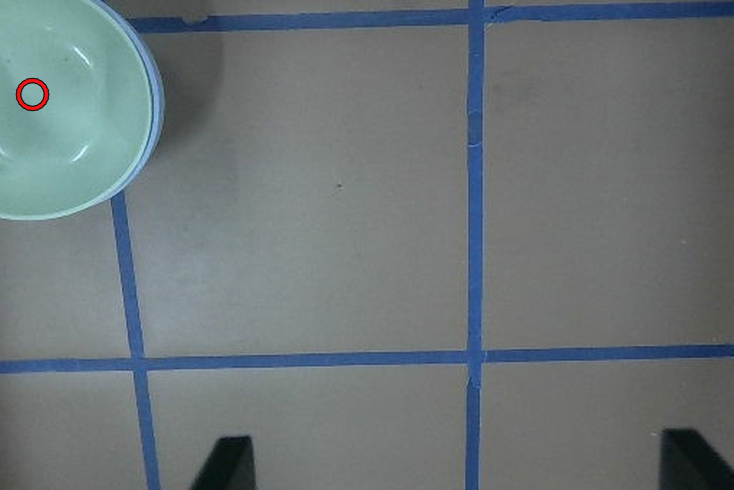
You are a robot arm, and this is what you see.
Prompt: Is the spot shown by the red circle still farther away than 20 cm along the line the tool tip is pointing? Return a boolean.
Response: True

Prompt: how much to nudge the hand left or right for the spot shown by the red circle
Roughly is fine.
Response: 25 cm left, more or less.

